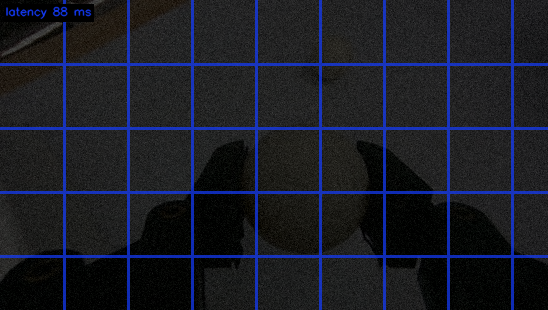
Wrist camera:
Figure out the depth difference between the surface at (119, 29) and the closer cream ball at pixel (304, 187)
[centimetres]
29.8
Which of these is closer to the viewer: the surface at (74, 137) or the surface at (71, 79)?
surface at (74, 137)
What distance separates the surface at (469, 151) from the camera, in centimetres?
23.6
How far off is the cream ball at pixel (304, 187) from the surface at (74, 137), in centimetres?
26.8
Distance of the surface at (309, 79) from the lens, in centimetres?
28.6
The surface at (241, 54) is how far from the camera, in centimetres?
30.8
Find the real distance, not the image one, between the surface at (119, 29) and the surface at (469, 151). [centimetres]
43.2
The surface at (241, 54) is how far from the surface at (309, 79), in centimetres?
8.3
